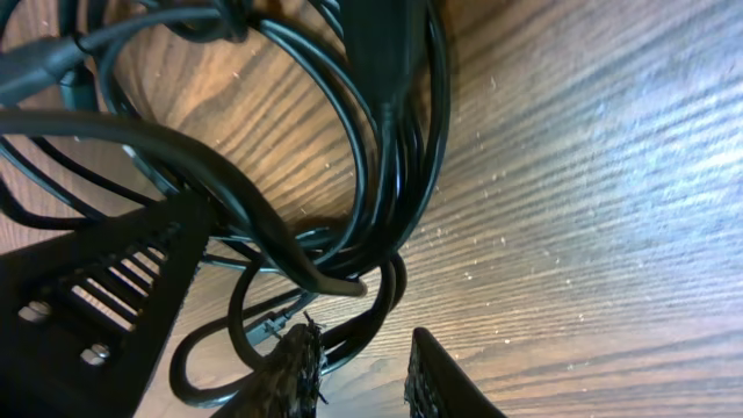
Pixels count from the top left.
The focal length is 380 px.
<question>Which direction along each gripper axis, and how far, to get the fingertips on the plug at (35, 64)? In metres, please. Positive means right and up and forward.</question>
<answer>-0.100, +0.064, +0.046</answer>
